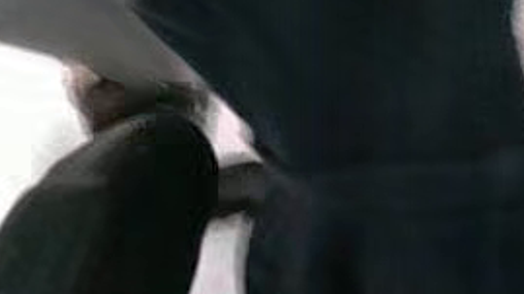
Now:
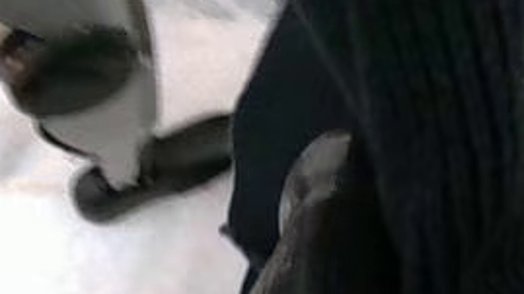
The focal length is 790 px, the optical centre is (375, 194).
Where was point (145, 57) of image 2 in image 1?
[200, 108]
